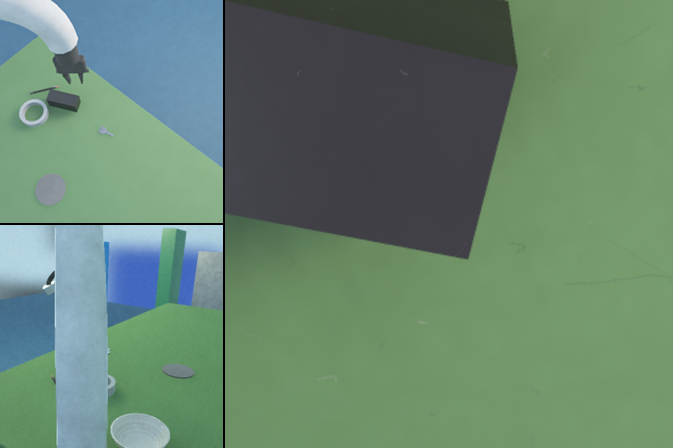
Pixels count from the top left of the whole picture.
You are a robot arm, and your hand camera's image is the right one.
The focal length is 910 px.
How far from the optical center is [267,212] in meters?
0.195

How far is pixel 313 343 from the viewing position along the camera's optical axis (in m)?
0.274

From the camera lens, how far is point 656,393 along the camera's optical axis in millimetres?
281

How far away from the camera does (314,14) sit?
17.9cm

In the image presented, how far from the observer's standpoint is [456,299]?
266 millimetres

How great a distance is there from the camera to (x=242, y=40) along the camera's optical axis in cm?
17.8

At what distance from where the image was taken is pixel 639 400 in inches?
11.13

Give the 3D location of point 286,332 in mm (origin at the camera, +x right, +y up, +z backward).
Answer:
(-48, -32, -272)

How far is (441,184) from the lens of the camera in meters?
0.191

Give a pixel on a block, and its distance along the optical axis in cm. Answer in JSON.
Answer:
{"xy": [242, 78], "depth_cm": 18.1}
